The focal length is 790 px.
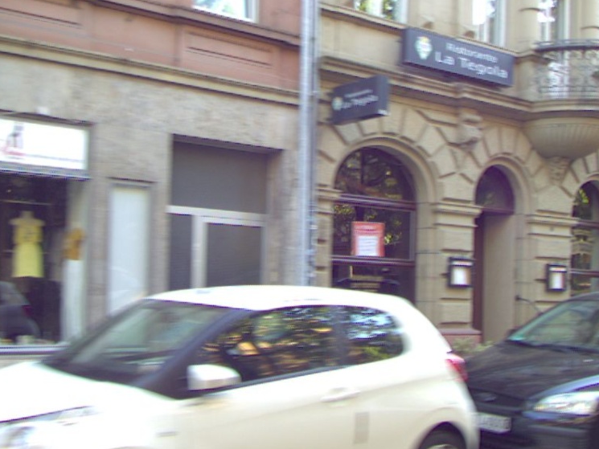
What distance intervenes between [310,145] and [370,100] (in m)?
1.11

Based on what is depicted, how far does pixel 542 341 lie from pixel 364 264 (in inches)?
267

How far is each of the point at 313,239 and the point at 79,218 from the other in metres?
3.54

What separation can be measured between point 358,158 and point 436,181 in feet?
6.12

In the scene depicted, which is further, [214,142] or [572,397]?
[214,142]

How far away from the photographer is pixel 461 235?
1332 cm

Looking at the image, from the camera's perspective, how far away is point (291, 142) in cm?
1116

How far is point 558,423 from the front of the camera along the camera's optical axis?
6110 mm

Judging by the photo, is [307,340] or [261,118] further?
[261,118]

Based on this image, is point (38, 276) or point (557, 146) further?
point (557, 146)

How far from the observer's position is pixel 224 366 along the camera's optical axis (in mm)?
4295

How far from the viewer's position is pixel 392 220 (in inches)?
531

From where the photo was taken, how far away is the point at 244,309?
4.67 m

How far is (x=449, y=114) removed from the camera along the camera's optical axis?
43.4 feet

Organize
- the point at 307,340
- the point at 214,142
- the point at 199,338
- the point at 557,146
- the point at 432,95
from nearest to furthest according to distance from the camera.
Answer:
1. the point at 199,338
2. the point at 307,340
3. the point at 214,142
4. the point at 432,95
5. the point at 557,146

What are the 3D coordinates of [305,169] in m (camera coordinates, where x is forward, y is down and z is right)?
(11.16, -0.74, 0.06)

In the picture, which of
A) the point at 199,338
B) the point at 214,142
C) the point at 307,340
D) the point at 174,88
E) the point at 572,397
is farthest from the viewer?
the point at 214,142

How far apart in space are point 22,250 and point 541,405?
618cm

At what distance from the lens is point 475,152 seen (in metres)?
13.6

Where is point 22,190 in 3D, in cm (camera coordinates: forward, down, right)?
(1342, -58, -485)

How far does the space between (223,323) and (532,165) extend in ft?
36.4

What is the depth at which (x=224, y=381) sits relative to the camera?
4183 mm

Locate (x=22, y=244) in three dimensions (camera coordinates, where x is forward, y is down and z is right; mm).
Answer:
(9391, 233, -3397)
